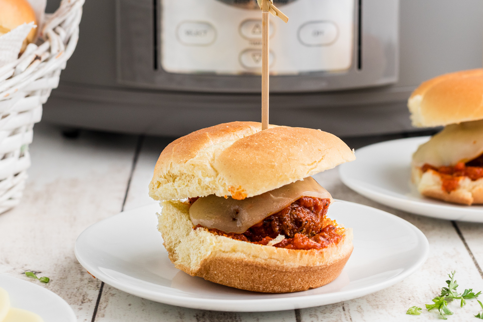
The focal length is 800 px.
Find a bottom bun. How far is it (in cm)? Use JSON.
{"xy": [248, 257], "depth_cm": 32.9}
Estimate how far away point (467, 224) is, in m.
0.434
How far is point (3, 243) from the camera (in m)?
0.404
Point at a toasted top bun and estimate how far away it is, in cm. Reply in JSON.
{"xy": [243, 161], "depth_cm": 32.8}
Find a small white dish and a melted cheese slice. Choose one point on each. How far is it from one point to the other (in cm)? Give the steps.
Small white dish: at (164, 283), depth: about 34.1 cm
Melted cheese slice: at (251, 206), depth: about 34.1 cm
Difference across the image: about 4.9 cm
Depth difference = 34.1 - 34.1 = 0.0 cm
Total distance = sqrt(difference across the image^2 + depth difference^2) = sqrt(4.9^2 + 0.0^2) = 4.9 cm
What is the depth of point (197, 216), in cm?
35.0
